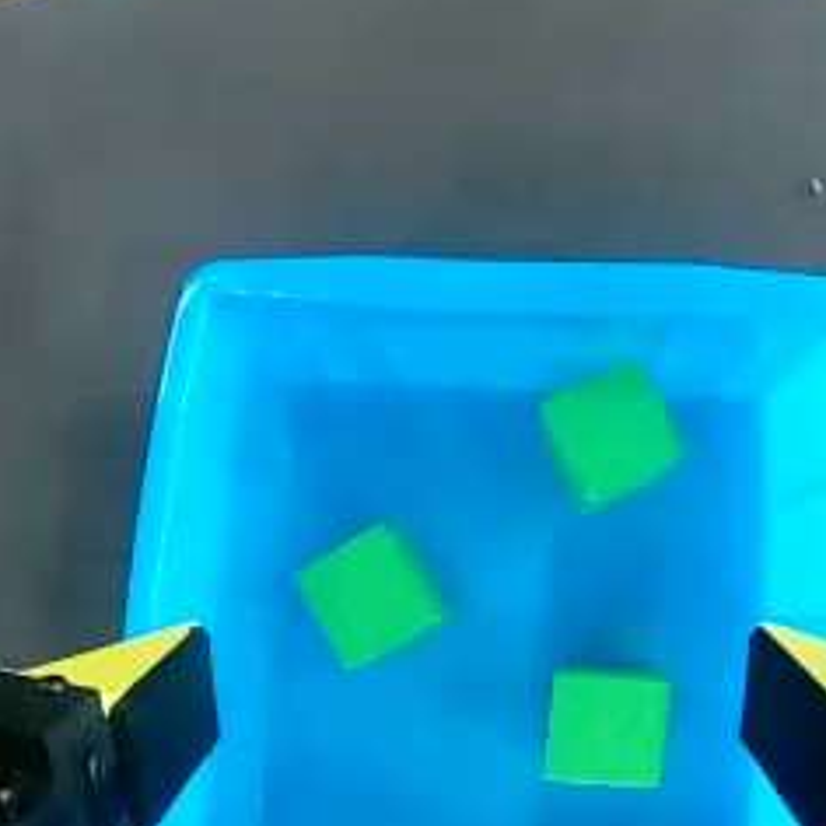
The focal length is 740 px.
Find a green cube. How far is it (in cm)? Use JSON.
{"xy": [369, 593], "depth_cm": 19.0}
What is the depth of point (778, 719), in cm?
9.7
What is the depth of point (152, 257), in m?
0.256
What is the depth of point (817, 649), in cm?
9.6
